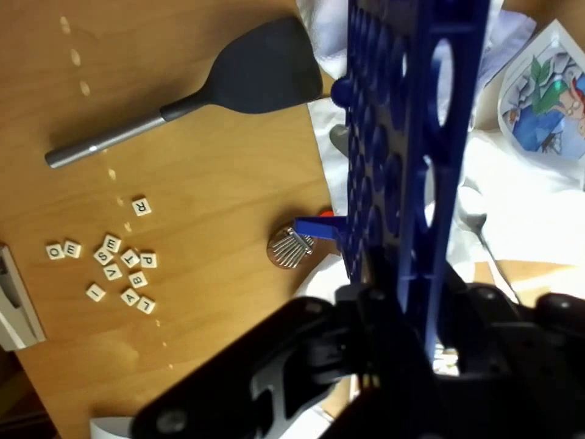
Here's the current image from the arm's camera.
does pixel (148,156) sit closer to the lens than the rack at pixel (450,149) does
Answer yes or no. no
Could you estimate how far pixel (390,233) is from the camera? around 0.139 m
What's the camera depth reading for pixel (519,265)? around 0.529 m
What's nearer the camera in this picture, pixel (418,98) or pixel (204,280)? pixel (418,98)
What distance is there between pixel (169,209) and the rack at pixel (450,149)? around 0.503 m
